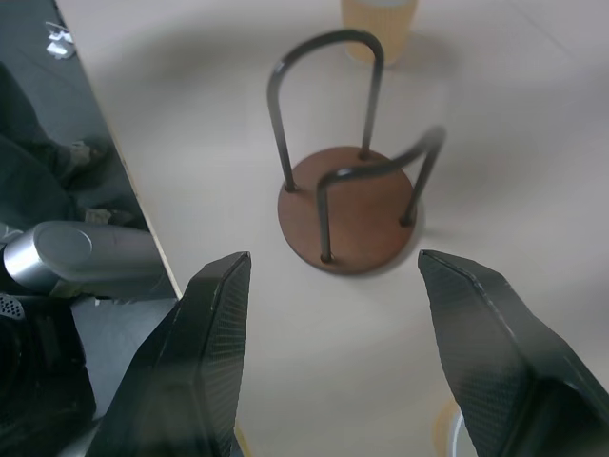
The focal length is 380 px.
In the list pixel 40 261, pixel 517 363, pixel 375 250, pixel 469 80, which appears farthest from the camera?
pixel 40 261

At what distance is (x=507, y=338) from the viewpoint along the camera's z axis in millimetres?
64

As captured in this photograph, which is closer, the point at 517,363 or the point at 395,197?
the point at 517,363

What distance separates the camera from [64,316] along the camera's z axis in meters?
0.399

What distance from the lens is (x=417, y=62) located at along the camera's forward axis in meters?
0.329

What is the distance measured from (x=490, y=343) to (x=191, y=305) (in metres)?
0.056

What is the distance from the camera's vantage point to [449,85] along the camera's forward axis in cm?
31.8

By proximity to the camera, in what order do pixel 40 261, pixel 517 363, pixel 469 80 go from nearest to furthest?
pixel 517 363
pixel 469 80
pixel 40 261

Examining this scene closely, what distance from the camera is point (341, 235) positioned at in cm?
26.9

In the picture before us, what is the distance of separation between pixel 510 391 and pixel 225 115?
31.3 cm

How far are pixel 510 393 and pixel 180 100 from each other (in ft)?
1.136

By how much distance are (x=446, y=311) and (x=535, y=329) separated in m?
0.023

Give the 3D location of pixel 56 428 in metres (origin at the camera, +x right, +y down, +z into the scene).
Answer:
(-0.244, 0.201, 0.373)

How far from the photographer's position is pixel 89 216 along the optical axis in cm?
104.1

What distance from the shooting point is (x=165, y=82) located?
35.2cm

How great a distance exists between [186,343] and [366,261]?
0.208 m

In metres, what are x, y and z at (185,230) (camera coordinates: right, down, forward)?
(-0.090, 0.002, 0.293)

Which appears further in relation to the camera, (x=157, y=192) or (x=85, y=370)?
(x=85, y=370)

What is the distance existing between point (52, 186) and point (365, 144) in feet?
3.129

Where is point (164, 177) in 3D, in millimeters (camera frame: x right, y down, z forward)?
(-113, -42, 312)

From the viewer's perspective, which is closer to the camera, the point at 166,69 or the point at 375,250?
the point at 375,250

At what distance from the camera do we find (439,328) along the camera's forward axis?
91 millimetres

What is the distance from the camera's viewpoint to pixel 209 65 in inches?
13.96
